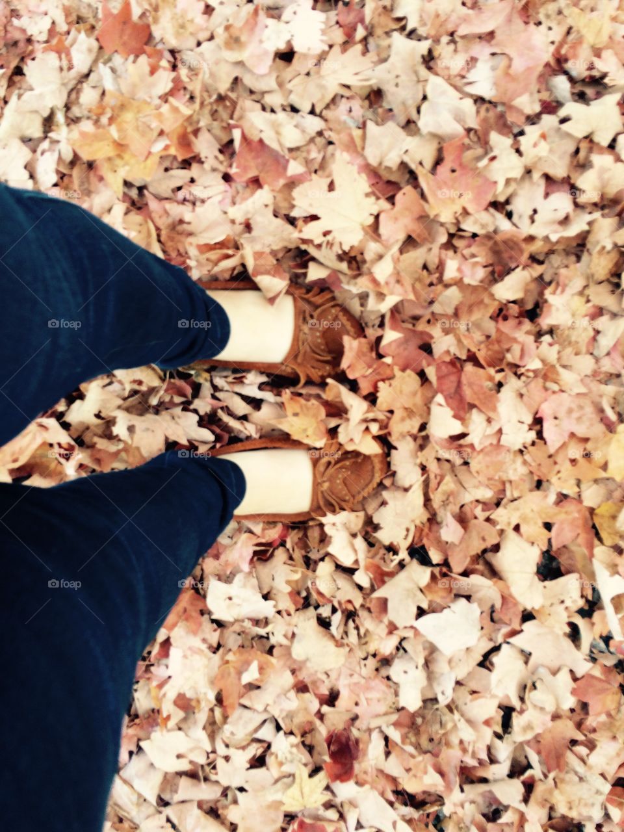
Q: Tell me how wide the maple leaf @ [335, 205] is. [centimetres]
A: Approx. 9.2 cm.
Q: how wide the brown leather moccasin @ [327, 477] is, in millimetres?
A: Approx. 88 mm.
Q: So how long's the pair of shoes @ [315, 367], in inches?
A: Approx. 10.7 in.
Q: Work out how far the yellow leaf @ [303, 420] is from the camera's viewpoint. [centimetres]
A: Approx. 85.8 cm.
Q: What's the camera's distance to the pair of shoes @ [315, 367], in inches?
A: Approx. 33.7 in.
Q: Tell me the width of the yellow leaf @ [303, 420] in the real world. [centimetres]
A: Approx. 7.3 cm.
